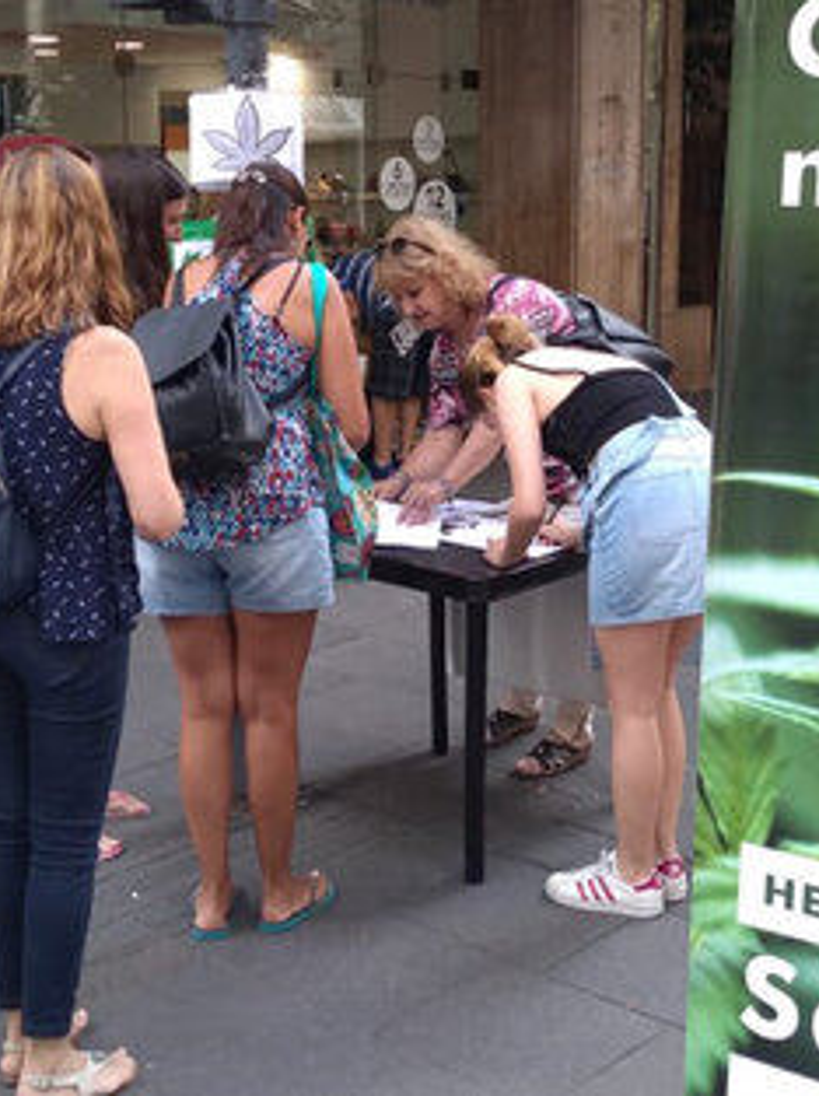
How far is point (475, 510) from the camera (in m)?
4.93
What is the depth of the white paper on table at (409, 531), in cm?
448.4
